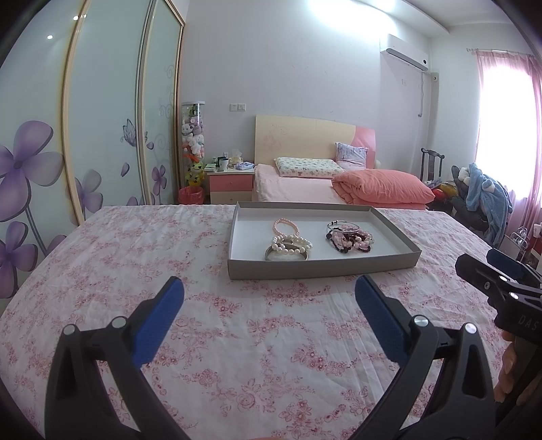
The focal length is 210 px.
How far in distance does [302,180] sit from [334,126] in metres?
0.918

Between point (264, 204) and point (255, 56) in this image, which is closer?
point (264, 204)

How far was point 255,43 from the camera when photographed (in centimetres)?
167.4

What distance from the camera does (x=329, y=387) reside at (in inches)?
5.62

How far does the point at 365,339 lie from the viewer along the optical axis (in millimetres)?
190

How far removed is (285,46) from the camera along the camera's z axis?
1.720 m

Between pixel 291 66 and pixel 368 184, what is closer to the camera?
pixel 368 184

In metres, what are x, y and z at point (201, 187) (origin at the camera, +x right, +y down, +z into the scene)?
(-0.711, -0.347, 2.058)

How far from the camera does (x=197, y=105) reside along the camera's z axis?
178.5 cm

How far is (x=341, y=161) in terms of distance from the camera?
217.7 cm

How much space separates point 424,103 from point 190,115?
3236 mm

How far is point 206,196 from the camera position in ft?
7.012

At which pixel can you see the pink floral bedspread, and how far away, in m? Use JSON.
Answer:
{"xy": [136, 257], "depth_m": 0.296}

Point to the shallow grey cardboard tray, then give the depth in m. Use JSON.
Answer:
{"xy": [322, 269], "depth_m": 0.280}

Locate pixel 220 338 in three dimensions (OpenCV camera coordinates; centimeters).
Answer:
(-5.3, 12.5, 19.2)

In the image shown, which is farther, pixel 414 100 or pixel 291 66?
pixel 414 100

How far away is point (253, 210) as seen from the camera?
0.450m

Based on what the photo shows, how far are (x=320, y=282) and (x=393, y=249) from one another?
192 mm

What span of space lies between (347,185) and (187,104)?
1.754m
